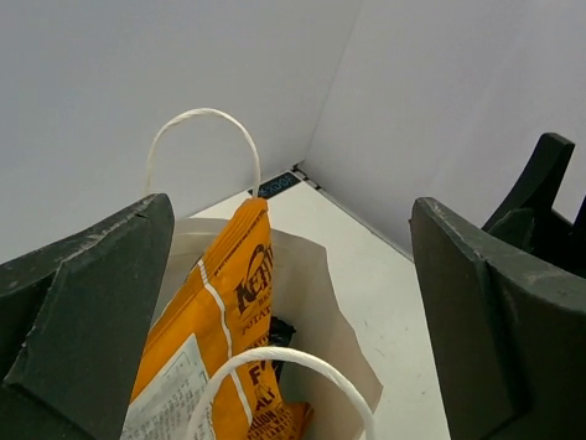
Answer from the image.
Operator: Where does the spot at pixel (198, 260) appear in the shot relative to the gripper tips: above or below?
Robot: below
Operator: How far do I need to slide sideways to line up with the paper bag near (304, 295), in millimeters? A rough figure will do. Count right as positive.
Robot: +3
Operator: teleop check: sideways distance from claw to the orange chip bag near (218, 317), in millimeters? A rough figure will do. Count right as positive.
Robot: -39
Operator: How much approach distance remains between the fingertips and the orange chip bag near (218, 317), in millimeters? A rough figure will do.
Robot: 9
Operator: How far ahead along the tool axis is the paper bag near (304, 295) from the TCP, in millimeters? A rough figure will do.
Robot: 74
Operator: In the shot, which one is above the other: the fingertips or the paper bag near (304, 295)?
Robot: the fingertips
